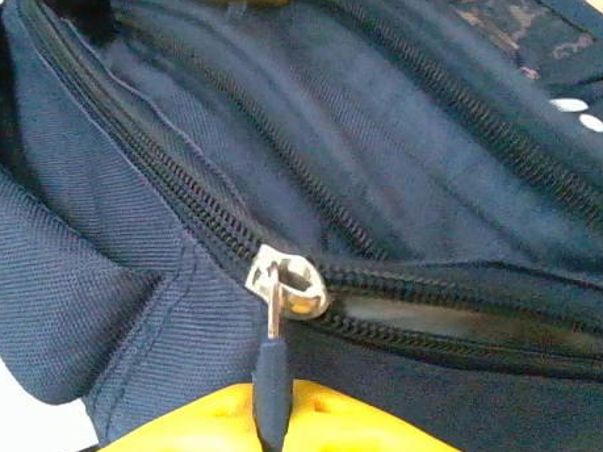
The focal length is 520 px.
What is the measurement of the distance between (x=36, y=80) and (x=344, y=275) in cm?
11.9

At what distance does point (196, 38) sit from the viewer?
170 mm

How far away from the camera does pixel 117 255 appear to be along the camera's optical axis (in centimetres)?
12.1

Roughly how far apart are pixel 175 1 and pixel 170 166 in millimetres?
94

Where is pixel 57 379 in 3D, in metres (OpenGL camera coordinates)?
(-0.056, -0.035, -0.115)

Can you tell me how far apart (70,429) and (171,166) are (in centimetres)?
13.2

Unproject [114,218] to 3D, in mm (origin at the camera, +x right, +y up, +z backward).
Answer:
(-46, 2, -123)

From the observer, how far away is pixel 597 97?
0.316 m

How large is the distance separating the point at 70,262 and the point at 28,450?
110 millimetres

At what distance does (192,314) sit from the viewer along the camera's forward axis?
0.356 ft

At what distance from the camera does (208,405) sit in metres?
0.081

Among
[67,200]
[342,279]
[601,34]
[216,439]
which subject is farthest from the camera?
[601,34]

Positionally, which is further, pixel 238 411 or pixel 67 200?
pixel 67 200

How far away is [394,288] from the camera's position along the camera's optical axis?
0.101 meters

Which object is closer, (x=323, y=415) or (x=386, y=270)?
(x=323, y=415)

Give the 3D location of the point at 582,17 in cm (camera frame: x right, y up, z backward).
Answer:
(20.1, 15.0, -38.7)

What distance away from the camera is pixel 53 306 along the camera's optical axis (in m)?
0.111

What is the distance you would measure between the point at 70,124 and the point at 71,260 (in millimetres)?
47

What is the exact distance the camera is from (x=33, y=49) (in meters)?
0.152

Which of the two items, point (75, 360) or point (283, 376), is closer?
point (283, 376)

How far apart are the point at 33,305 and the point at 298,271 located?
65 mm

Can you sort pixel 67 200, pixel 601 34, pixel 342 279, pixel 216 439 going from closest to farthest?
1. pixel 216 439
2. pixel 342 279
3. pixel 67 200
4. pixel 601 34

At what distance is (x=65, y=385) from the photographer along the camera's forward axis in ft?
0.383
